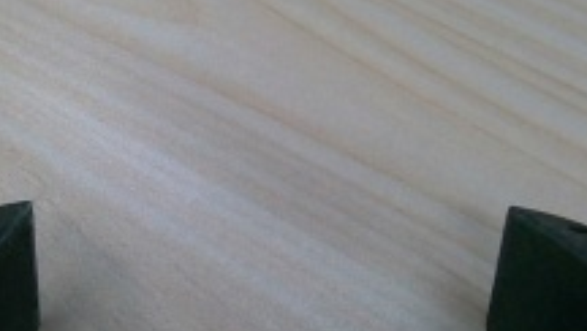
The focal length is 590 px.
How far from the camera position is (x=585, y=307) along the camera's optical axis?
7.6 cm

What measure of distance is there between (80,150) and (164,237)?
27 mm

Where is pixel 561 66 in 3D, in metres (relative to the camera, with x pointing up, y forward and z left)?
(0.022, 0.144, -0.059)

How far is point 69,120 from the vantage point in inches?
4.73

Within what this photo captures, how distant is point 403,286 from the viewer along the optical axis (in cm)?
11.1

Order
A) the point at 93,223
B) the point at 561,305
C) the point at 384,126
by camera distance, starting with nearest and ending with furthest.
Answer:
1. the point at 561,305
2. the point at 93,223
3. the point at 384,126

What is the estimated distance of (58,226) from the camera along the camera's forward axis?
0.353ft

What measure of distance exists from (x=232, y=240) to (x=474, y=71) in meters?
0.069

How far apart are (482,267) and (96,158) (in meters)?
0.077

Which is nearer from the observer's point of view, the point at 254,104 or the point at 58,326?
the point at 58,326

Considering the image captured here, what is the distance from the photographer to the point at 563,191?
0.126m

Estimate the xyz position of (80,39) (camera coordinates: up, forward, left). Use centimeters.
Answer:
(2.9, 13.2, 4.9)

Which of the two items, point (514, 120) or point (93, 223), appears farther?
point (514, 120)

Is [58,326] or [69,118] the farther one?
[69,118]

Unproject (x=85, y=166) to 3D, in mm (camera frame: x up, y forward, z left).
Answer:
(0, 115, 42)

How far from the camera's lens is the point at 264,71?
0.133 metres

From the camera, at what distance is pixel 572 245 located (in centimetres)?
7.9

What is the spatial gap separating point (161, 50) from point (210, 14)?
0.016 m

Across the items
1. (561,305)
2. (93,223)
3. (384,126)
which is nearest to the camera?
(561,305)

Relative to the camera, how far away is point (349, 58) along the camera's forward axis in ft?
0.453

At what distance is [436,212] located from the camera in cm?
12.0
